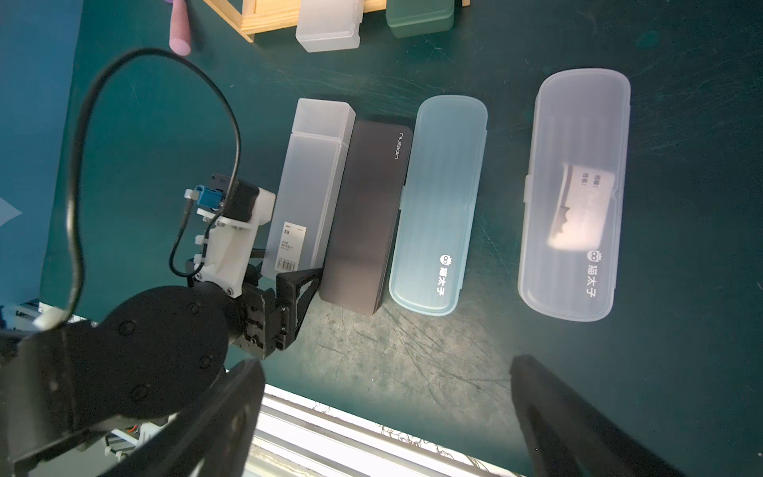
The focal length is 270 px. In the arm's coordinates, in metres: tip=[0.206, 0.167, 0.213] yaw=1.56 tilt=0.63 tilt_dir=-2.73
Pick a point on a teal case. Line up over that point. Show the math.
Teal case: at (438, 199)
Going straight down, the gripper lands at: (434, 300)
Offset right in the image ≈ 0.005 m
Offset up in the image ≈ 0.098 m
Image right, in the arm's axes = (cos(yaw), sin(yaw)) = (cos(1.56), sin(1.56)) = (0.011, 1.000)
Image up, in the arm's axes = (-sin(yaw), cos(yaw)) = (-1.000, 0.011)
Move = offset right × image right + offset up × image up = 0.005 × (0.011, 1.000) + 0.098 × (-1.000, 0.011) = (-0.098, 0.006) m
New position = tip + move = (0.206, 0.167) + (-0.098, 0.006) = (0.108, 0.173) m
Length of the move = √((-0.098)² + 0.006²) = 0.098 m
Lined up before moving (within 0.02 m)? 0.098 ≥ 0.02, so no
